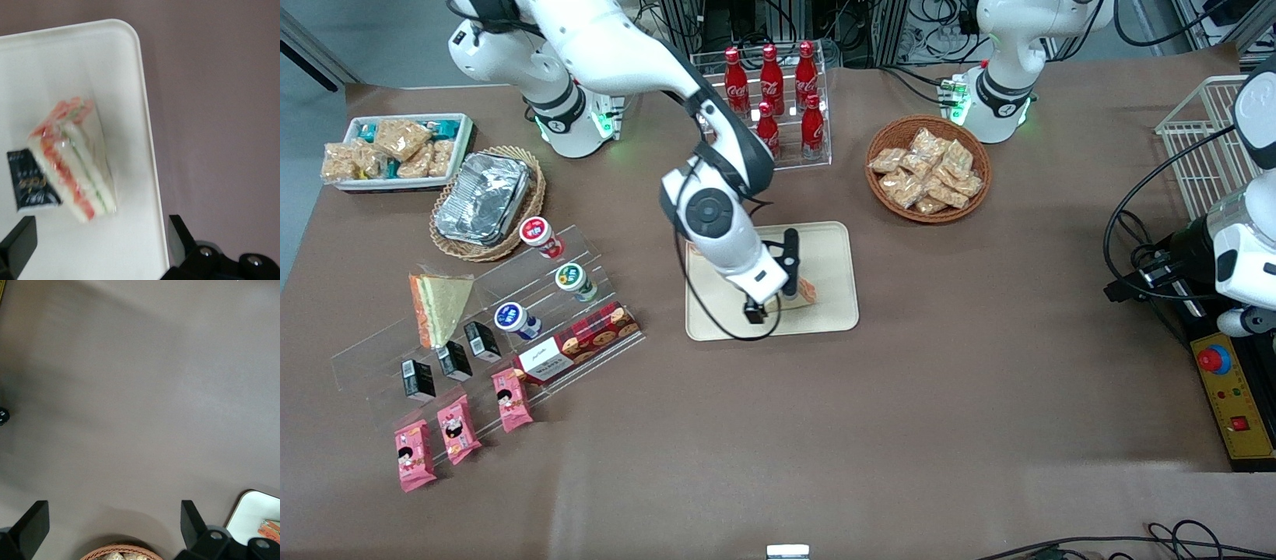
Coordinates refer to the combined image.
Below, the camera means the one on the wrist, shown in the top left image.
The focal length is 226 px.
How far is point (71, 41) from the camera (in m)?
0.286
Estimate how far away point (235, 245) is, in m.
0.278
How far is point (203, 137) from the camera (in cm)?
28.1
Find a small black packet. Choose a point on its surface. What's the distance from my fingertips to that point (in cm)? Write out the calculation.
Where the fingertips would meet: at (104, 217), depth ≈ 15.5 cm
Small black packet: at (31, 178), depth ≈ 25.8 cm
Ahead = object depth - fingertip depth = 25.8 - 15.5 = 10.3 cm
Right of the fingertips ≈ -9.0 cm
Down from the fingertips ≈ -1.0 cm
Distance = sqrt(ahead^2 + right^2 + down^2) = sqrt(10.3^2 + (-9.0)^2 + (-1.0)^2) = 13.7 cm
